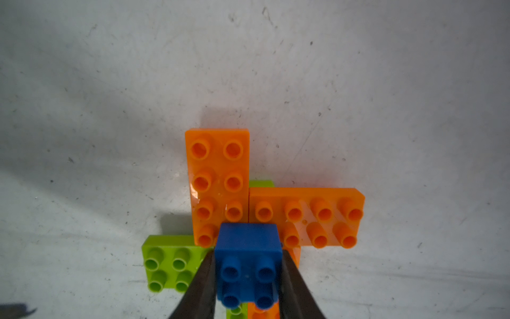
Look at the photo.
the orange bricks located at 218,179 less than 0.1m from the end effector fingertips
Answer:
yes
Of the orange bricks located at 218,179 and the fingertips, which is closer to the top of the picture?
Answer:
the orange bricks located at 218,179
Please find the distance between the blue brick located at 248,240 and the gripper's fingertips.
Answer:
17mm
